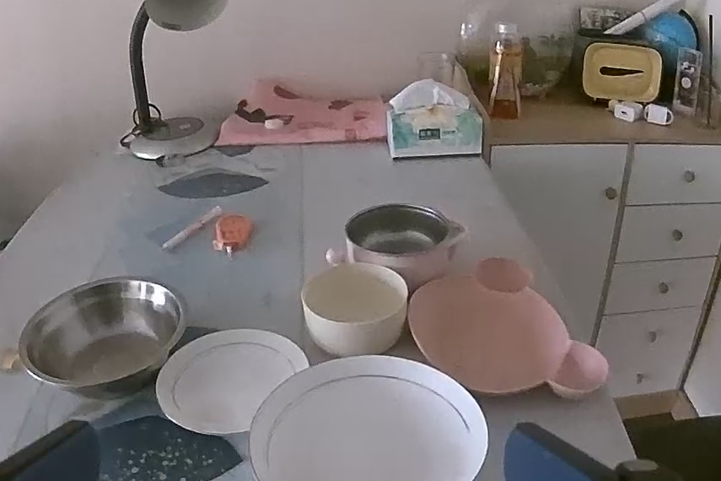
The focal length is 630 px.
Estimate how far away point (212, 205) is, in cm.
100.4
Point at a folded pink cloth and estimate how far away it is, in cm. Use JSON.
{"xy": [302, 124], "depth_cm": 127.6}
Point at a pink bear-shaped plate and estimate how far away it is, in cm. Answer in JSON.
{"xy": [492, 335], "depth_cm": 66.8}
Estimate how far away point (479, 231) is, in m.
0.87
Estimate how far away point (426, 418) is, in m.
0.58
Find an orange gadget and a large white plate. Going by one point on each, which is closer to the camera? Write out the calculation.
Orange gadget: at (234, 234), depth ≈ 89.1 cm
Large white plate: at (369, 445), depth ≈ 56.0 cm
Compare the depths: 56.0 < 89.1
Answer: large white plate
